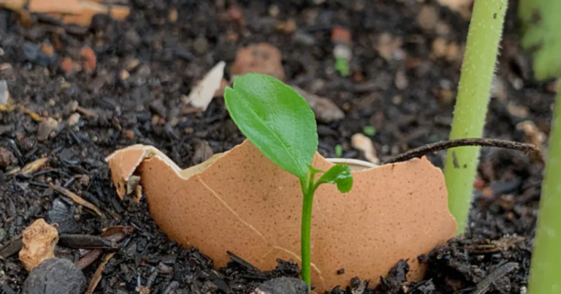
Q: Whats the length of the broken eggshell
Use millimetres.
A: 46
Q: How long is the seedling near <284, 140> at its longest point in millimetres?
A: 28
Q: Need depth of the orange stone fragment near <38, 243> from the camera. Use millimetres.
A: 129
